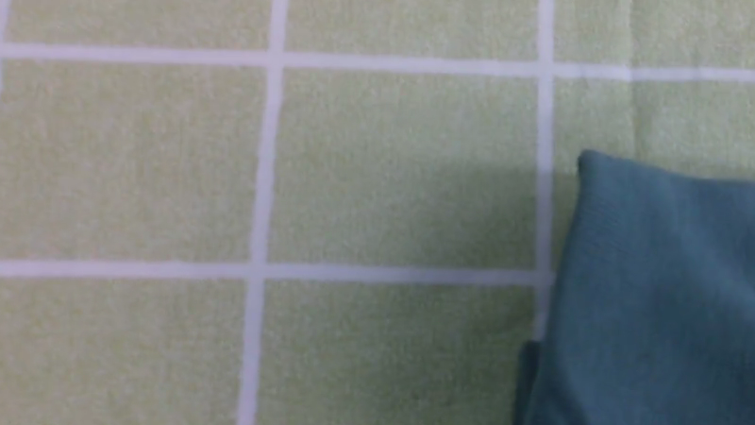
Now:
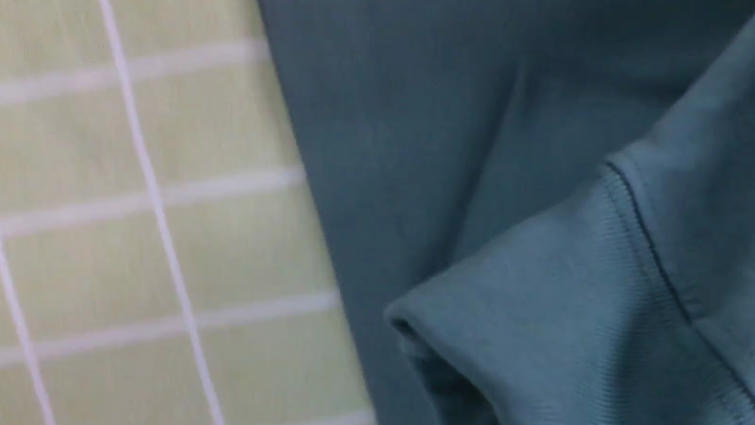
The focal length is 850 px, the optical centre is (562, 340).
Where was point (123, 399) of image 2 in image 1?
out of view
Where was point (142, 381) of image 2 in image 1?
out of view
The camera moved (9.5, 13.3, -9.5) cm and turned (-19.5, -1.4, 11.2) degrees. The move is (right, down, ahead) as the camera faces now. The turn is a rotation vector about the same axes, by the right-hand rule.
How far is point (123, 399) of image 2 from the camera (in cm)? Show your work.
Match in image 1: out of view, so can't triangulate
Depth: about 25.1 cm
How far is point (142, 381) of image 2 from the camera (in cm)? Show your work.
Match in image 1: out of view, so can't triangulate
Depth: about 25.1 cm
